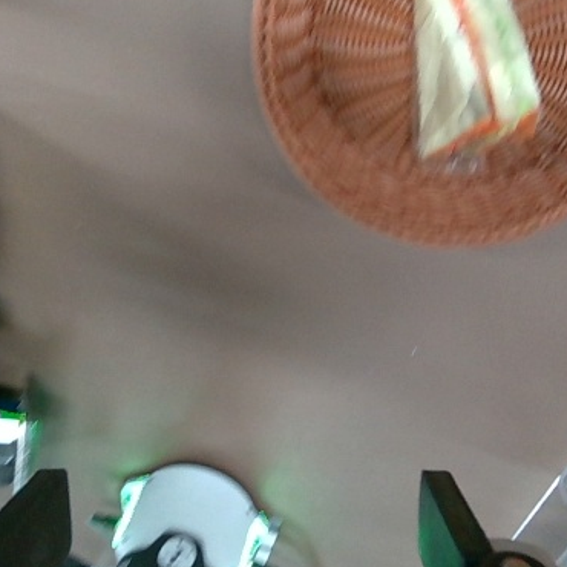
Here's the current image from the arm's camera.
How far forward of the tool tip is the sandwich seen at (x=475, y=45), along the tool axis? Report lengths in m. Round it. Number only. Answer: 0.22
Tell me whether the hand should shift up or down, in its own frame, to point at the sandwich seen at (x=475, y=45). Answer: up
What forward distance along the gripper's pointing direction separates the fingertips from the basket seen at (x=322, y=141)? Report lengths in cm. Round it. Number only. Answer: 33
